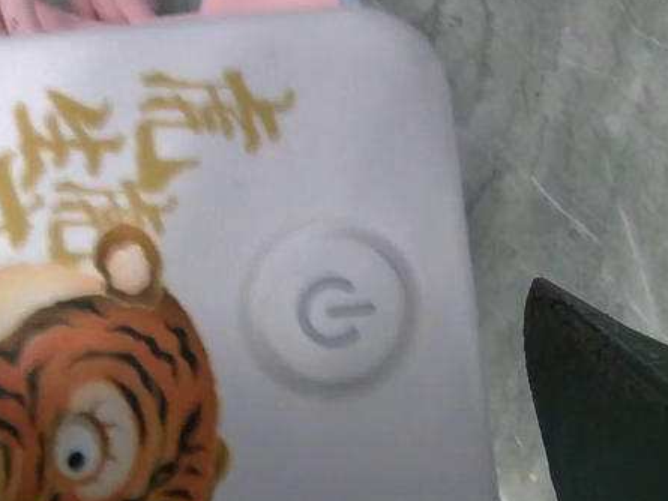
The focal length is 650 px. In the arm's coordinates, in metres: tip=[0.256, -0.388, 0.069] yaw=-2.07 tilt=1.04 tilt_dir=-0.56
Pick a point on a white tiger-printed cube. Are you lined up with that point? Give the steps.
White tiger-printed cube: at (141, 297)
Going straight down, the gripper lands at: (330, 286)
Gap right in the picture ≈ -0.023 m
Gap up in the picture ≈ -0.004 m
Picture right, in the arm's axes = (cos(yaw), sin(yaw)) = (cos(-2.07), sin(-2.07)) = (-0.479, -0.878)
Picture up, in the arm's axes = (-sin(yaw), cos(yaw)) = (0.878, -0.479)
Move = gap right * picture right + gap up * picture up = -0.023 * (-0.479, -0.878) + (-0.004) * (0.878, -0.479) = (0.008, 0.022) m
Target = tip + move = (0.256, -0.388) + (0.008, 0.022) = (0.264, -0.366) m
Length of the move = sqrt(0.008^2 + 0.022^2) = 0.023 m
Lined up (within 0.02 m)? 0.023 >= 0.02, so no
